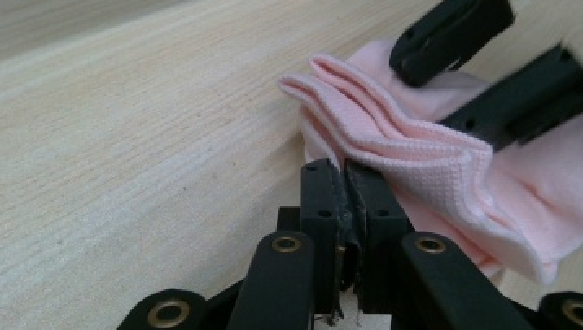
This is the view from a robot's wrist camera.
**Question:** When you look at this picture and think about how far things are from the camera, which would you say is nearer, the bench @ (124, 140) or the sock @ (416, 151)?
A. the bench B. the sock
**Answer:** B

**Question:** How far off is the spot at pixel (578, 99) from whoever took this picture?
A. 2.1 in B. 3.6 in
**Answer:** B

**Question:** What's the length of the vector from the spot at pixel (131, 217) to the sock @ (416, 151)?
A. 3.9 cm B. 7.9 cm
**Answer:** B

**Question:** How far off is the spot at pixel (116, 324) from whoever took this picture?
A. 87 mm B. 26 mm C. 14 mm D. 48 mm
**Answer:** A

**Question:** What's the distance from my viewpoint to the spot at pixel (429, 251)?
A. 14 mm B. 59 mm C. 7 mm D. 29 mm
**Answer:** B

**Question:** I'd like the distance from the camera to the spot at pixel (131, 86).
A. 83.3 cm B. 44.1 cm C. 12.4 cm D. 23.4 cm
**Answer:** C

